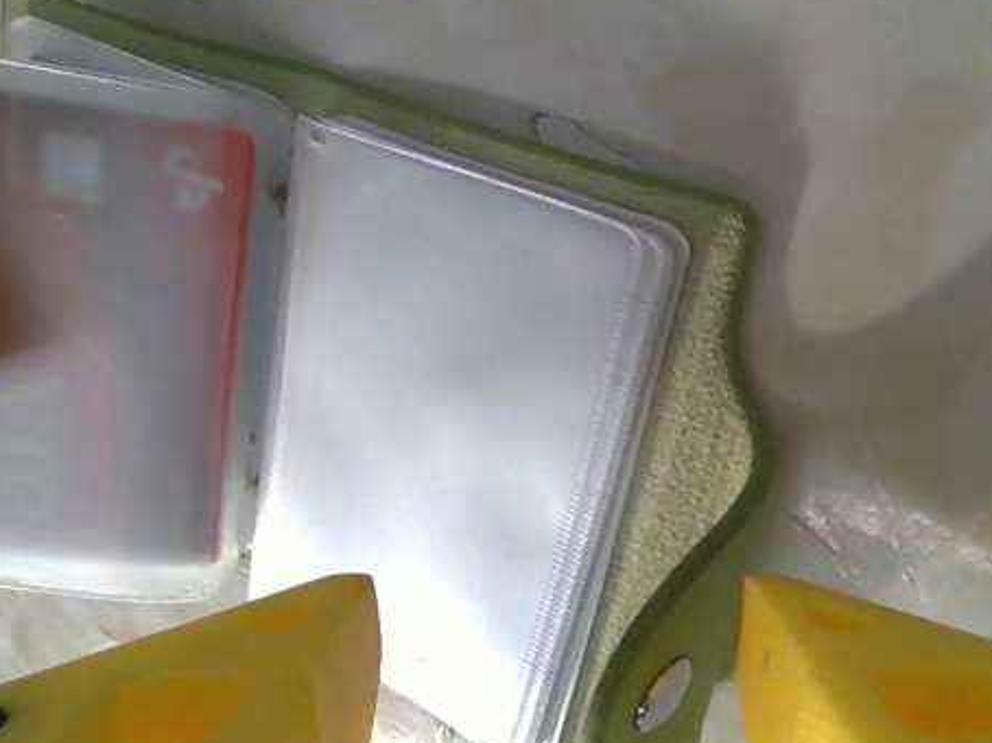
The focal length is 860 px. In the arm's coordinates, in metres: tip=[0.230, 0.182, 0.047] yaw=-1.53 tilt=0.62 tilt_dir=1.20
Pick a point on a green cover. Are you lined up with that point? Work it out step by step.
Green cover: pixel (717, 394)
Where the gripper would land, going straight down: (687, 500)
Offset right in the picture: about 0.004 m
Offset up in the picture: about 0.016 m
Picture right, in the arm's axes = (cos(yaw), sin(yaw)) = (cos(-1.53), sin(-1.53)) = (0.041, -0.999)
Picture up, in the arm's axes = (-sin(yaw), cos(yaw)) = (0.999, 0.041)
Move = offset right * picture right + offset up * picture up = 0.004 * (0.041, -0.999) + 0.016 * (0.999, 0.041) = (0.016, -0.003) m
Goal = tip + move = (0.230, 0.182) + (0.016, -0.003) = (0.246, 0.179) m
Distance to move = sqrt(0.016^2 + (-0.003)^2) = 0.016 m
Lined up (within 0.02 m)? 0.016 < 0.02, so yes
